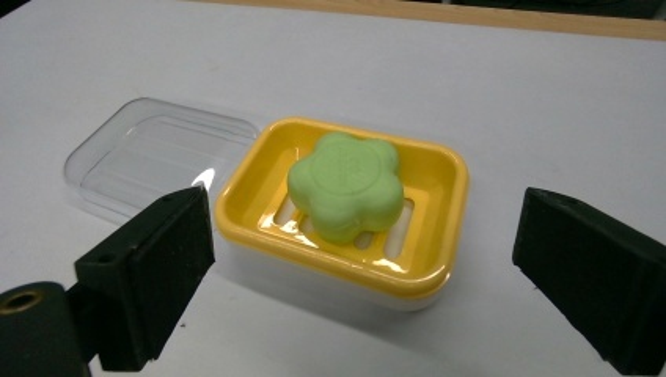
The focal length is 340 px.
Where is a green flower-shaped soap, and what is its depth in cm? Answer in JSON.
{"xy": [346, 186], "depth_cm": 17.5}
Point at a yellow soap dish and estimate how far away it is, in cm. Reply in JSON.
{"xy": [443, 228], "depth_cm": 17.1}
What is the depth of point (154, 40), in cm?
37.6
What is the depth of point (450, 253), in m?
0.160
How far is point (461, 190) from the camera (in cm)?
18.0
